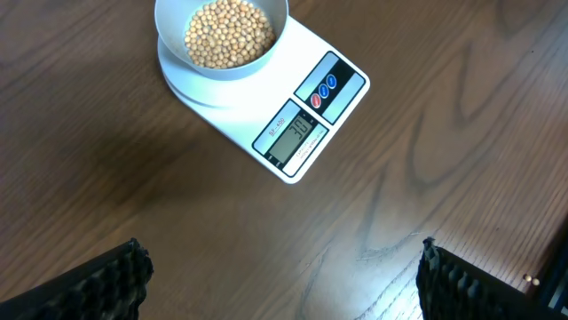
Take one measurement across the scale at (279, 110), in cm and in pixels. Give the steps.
True size ≈ 15.1 cm
Edges: (215, 127), (297, 21)
Size in pixels = √((297 − 215)² + (127 − 21)²) = 134 px
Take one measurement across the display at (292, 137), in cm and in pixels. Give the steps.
True size ≈ 5.2 cm
Edges: (276, 157), (306, 120)
Size in pixels = √((306 − 276)² + (157 − 120)²) = 48 px
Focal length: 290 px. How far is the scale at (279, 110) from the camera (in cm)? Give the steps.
Distance = focal length × true size ÷ size in pixels = 290 × 15.1 ÷ 134 = 32.7 cm
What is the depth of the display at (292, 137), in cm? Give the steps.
Distance = focal length × true size ÷ size in pixels = 290 × 5.2 ÷ 48 = 31.4 cm
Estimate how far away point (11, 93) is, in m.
0.320
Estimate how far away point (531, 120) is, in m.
0.345
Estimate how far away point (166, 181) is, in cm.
31.0
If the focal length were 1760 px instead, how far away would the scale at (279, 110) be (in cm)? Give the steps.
Distance = focal length × true size ÷ size in pixels = 1760 × 15.1 ÷ 134 = 198.3 cm
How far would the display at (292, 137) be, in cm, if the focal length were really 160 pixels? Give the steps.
Distance = focal length × true size ÷ size in pixels = 160 × 5.2 ÷ 48 = 17.3 cm
